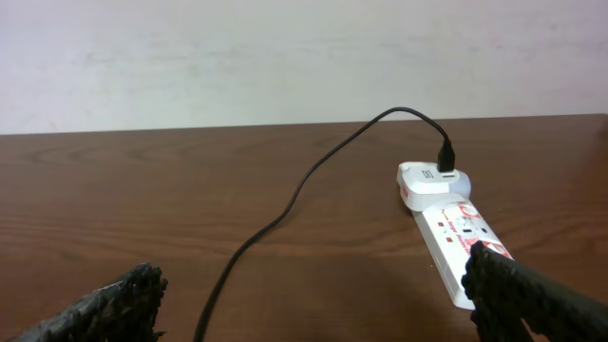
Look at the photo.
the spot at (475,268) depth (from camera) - 88 mm
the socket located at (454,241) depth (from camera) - 294 mm
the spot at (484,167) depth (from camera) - 451 mm
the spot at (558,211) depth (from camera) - 361 mm
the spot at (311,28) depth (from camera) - 534 mm
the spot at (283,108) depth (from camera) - 610 mm
